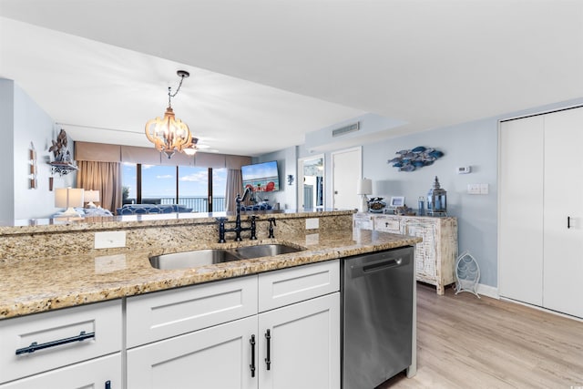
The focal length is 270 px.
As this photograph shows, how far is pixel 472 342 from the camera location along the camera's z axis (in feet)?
7.35

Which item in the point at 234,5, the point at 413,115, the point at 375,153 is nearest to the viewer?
the point at 234,5

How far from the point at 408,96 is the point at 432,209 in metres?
1.69

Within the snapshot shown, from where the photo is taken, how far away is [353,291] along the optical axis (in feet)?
4.85

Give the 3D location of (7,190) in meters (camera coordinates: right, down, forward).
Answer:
(-2.90, -0.04, 2.77)

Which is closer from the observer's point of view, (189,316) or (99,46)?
(189,316)

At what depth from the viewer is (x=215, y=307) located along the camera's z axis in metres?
1.09

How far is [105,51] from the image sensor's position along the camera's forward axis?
224 cm

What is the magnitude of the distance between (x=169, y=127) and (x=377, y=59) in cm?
223

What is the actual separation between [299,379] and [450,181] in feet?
10.9

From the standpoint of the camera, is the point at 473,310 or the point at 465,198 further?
the point at 465,198

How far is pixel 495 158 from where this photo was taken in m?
3.22

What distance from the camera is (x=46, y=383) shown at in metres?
0.80

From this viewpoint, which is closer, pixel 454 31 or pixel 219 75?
pixel 454 31

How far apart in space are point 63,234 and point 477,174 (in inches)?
158

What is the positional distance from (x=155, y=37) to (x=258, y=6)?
2.23 ft

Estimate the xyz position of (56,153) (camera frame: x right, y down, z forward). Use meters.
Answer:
(-3.67, -0.64, 4.23)

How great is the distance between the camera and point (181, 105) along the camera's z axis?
359 centimetres

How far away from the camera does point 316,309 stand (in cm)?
138

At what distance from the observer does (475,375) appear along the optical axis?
1824 millimetres

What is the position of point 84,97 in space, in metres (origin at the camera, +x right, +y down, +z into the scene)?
(-2.50, -1.18, 3.28)

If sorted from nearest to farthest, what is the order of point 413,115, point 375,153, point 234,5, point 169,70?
point 234,5 → point 169,70 → point 413,115 → point 375,153

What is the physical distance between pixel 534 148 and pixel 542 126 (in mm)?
245
